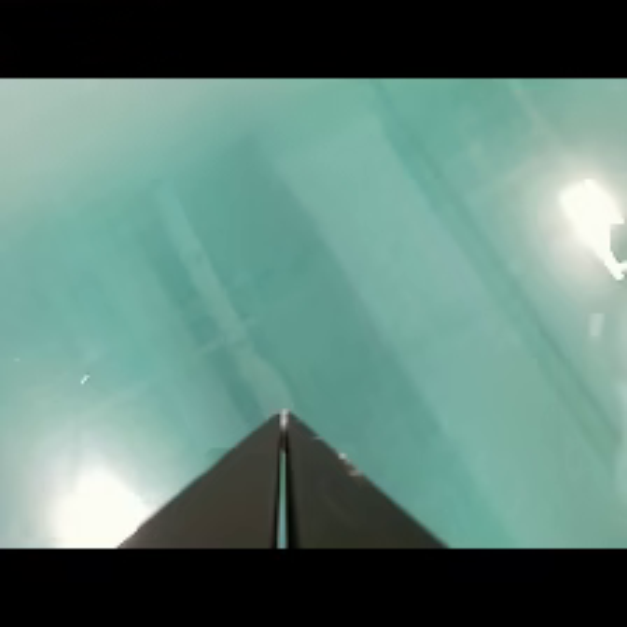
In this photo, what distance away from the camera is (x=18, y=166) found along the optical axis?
0.522 m

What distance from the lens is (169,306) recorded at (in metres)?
0.505

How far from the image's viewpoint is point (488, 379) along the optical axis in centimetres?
49.7

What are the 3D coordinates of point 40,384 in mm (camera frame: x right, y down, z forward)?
(-181, 44, 483)

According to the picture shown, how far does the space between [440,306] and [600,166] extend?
18.5 cm

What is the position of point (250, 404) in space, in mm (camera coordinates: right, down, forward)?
(-30, 58, 486)

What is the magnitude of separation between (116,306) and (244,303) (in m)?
0.096

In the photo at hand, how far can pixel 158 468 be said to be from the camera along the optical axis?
472 mm

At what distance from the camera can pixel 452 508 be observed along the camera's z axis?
48.0cm

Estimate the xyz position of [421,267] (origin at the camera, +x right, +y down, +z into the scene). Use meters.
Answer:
(0.099, -0.044, 0.518)

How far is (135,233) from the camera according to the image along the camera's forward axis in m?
0.516

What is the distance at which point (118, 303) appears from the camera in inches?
19.77

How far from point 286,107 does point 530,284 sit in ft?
0.793

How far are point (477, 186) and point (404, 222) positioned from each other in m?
0.069

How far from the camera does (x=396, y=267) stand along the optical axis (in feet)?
1.698

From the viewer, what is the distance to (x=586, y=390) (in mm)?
499

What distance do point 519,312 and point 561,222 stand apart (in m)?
0.085

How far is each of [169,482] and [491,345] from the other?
0.838 ft
